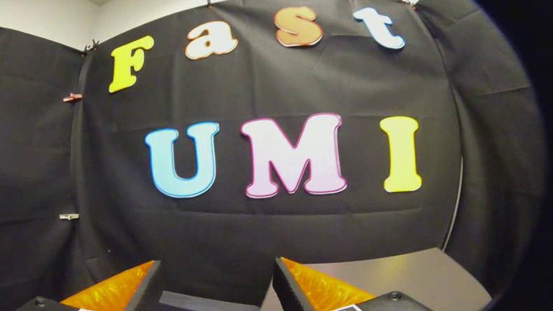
Check whether the distance from the camera to the point at (209, 150) is below 340 mm. Nope.
The black cloth wall at (255, 237) is how far from the point at (50, 159) in millimetres? Just the number. 1026
What's the depth of the black cloth wall at (255, 237) in this frame in millimetres? Just the number. 778
Can you tell how far the point at (106, 146) is from the camera in millimetres? Just the number. 851
What's the camera's distance to the point at (104, 269) in millimetres? Just the number. 757
How far back from the lens is the point at (366, 194) in millimetres? Just the number. 759
From the camera's point of view, which is nearer: the point at (86, 122) or the point at (50, 159)? point at (50, 159)
